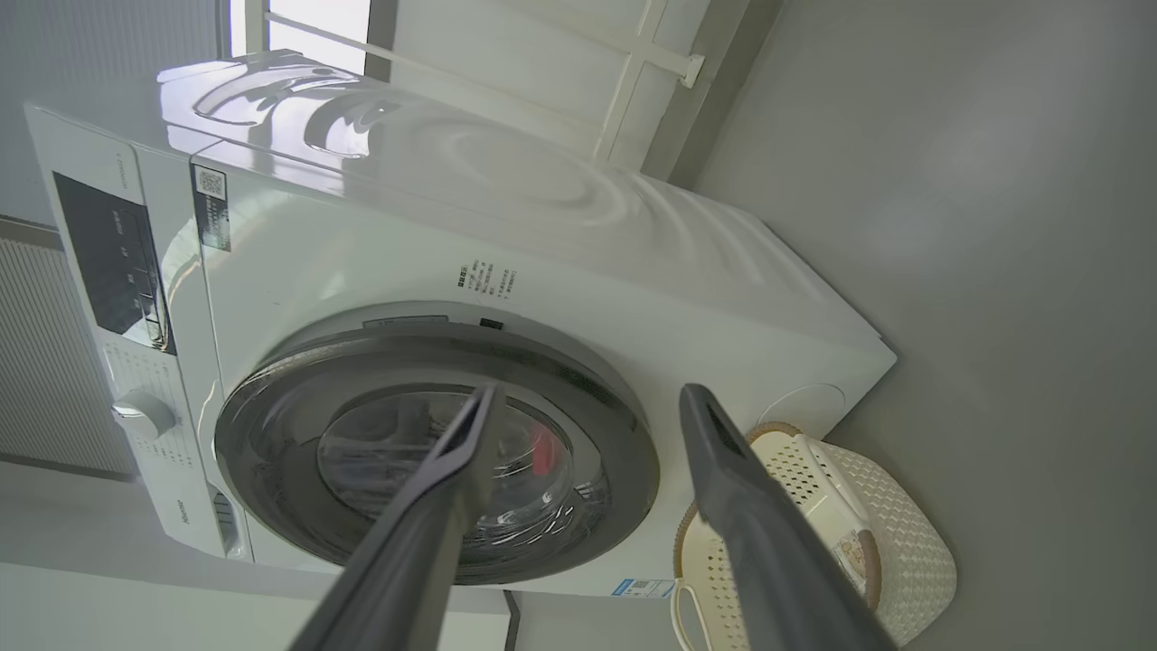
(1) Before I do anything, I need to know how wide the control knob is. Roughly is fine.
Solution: approximately 6 cm
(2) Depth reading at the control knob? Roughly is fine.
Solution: approximately 43 cm
